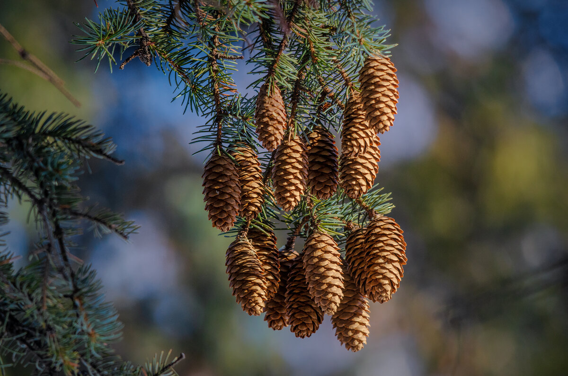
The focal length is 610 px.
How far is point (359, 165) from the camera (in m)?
0.352
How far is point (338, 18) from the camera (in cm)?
36.2
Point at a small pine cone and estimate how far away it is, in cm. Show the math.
Location: (383, 259)
Opposite edges: (380, 302), (386, 217)
Apparent size = √((386 − 380)² + (302 − 217)²) = 85 px
Physical size ≈ 4.9 cm
Distance = focal length × physical size ÷ apparent size = 610 × 4.9 ÷ 85 = 35.2 cm
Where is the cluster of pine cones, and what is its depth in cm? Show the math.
Location: (292, 179)
Opposite edges: (298, 336), (369, 56)
Apparent size = √((369 − 298)² + (336 − 56)²) = 289 px
Physical size ≈ 16.7 cm
Distance = focal length × physical size ÷ apparent size = 610 × 16.7 ÷ 289 = 35.2 cm
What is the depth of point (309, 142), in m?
0.368
